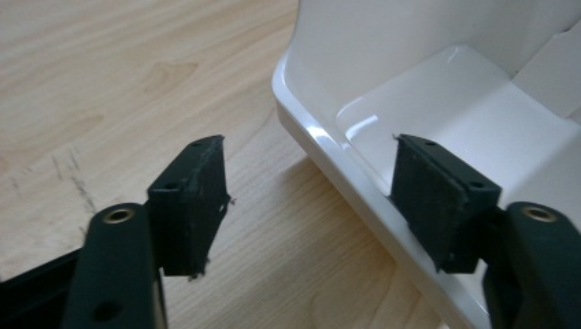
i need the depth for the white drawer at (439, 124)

It's 17.7 centimeters away.

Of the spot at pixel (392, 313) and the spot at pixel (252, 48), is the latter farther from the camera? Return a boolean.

True

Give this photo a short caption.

Open black gripper at a white container's edge

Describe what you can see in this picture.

A glossy white plastic container sits on a light wood-grain surface, with the two black jaws of your gripper open in front of it, one of them overlapping the container's edge.

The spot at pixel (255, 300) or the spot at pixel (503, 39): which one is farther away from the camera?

The spot at pixel (503, 39), by depth.

